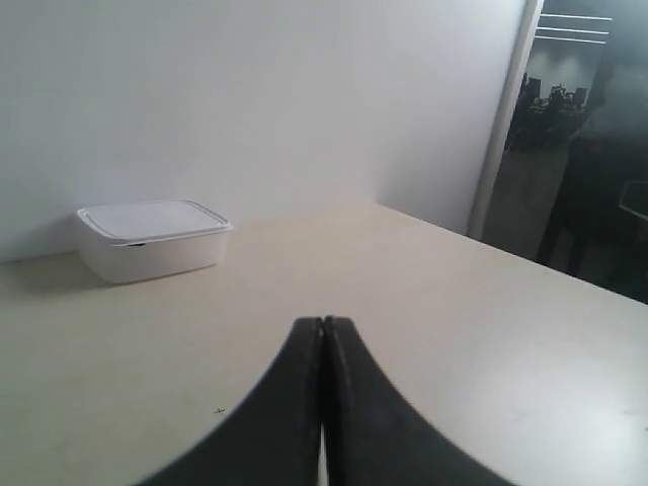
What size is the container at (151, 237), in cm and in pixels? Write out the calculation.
Physical span: about 19.6 cm
Edges: (77, 247), (227, 235)
Span in the image = sqrt((227 - 77)^2 + (247 - 235)^2) = 150 px
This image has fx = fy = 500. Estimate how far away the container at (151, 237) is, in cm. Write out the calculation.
Depth = focal length * physical span / span in the image = 500 * 19.6 / 150 = 65.3 cm
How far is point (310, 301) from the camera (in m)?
0.658
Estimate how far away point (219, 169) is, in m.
0.818
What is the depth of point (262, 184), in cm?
90.1
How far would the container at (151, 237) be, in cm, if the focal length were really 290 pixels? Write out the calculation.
Depth = focal length * physical span / span in the image = 290 * 19.6 / 150 = 37.9 cm
